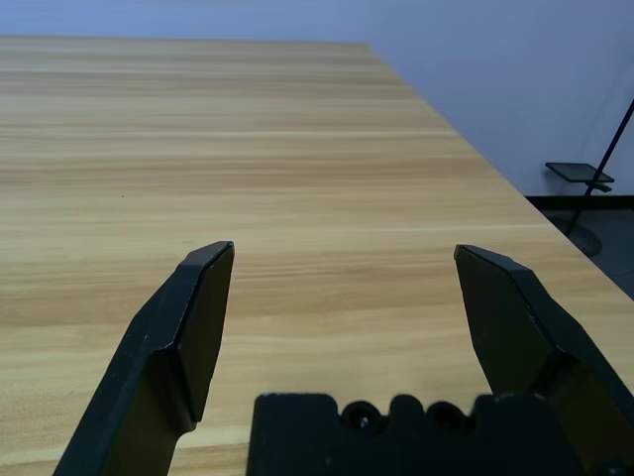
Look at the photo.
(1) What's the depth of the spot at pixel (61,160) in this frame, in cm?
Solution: approx. 42.6 cm
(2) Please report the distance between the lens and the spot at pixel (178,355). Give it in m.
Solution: approx. 0.078 m
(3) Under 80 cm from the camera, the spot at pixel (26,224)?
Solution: yes
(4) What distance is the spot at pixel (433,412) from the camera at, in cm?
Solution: approx. 6.0 cm
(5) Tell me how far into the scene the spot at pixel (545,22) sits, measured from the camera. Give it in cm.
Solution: approx. 106.0 cm
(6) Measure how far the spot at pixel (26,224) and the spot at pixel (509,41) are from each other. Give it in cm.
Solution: approx. 120.9 cm
